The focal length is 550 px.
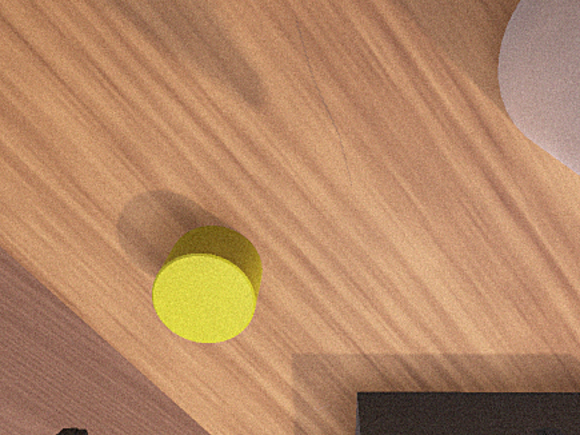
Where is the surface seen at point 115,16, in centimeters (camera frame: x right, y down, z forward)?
(-5.9, -6.8, 19.6)

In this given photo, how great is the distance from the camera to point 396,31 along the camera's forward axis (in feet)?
0.63

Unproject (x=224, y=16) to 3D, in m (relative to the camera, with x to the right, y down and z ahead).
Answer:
(-0.022, -0.068, 0.194)

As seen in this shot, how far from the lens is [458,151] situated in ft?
0.68

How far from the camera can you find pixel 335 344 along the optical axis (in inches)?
9.50

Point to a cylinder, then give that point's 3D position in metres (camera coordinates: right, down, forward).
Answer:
(208,284), at (-0.029, 0.025, 0.202)

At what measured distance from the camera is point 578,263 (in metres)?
0.22

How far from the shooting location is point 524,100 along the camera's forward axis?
17.1 cm

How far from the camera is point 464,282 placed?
0.23m

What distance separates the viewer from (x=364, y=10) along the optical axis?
7.49 inches

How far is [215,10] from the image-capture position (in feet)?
0.63
